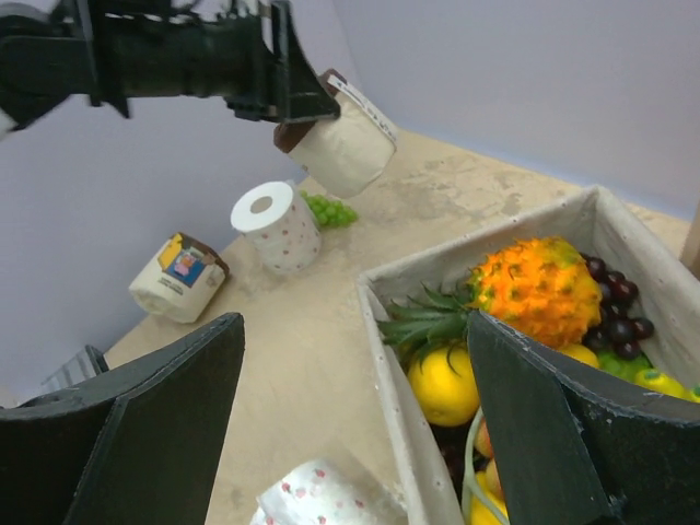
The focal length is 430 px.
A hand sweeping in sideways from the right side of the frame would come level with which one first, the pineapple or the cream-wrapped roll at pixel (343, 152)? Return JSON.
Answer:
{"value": "the pineapple"}
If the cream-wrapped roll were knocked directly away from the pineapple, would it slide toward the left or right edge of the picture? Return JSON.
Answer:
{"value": "left"}
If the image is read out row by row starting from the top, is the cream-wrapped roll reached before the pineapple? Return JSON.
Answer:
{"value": "yes"}
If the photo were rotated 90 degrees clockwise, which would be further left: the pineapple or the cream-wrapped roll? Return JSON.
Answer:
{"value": "the pineapple"}
